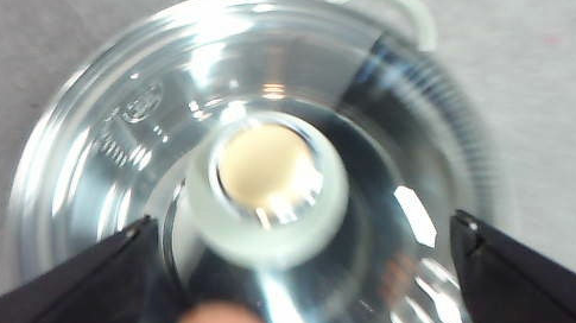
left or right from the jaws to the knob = left
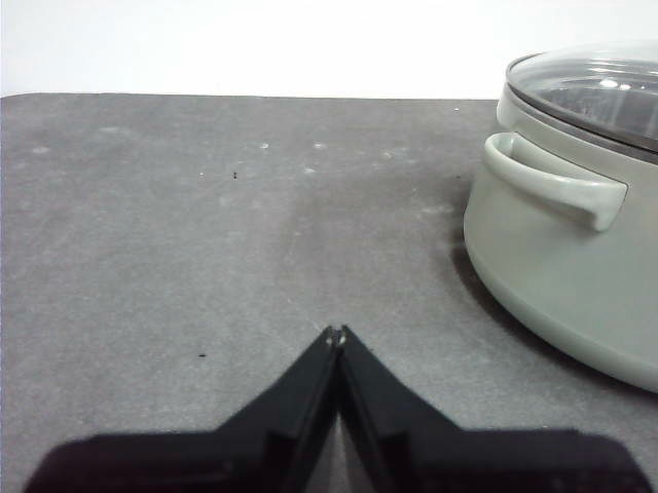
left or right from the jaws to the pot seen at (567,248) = right
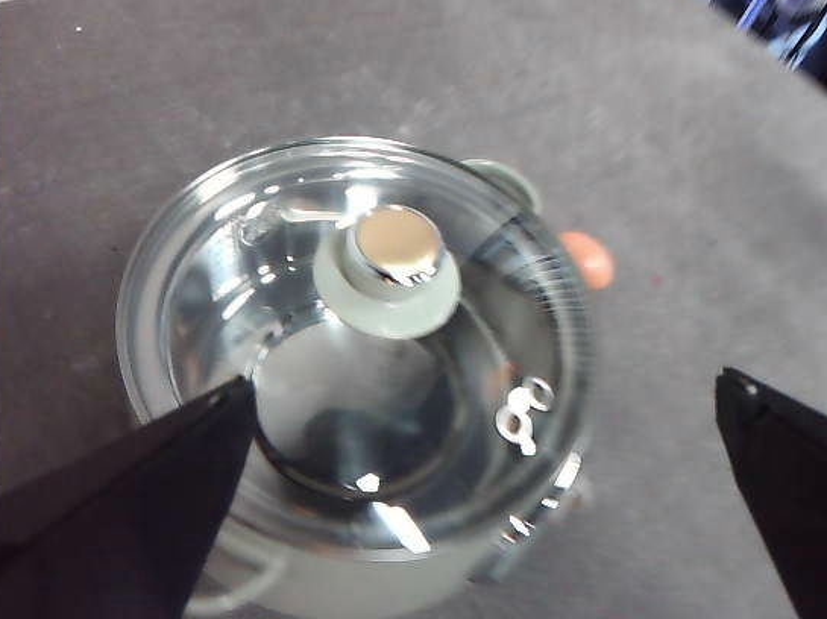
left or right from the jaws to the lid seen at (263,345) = left
